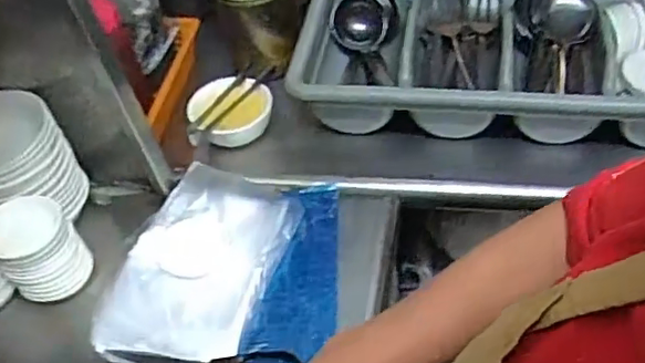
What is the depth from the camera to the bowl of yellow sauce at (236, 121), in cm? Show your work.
Edge pixels: (186, 112), (271, 112)
Actual size parallel to the image plane ≈ 10.4 cm
Size in the image = 271 − 186 = 85 px
Focal length ≈ 650 px
Depth = focal length × actual size ÷ size in the image = 650 × 10.4 ÷ 85 = 79.5 cm
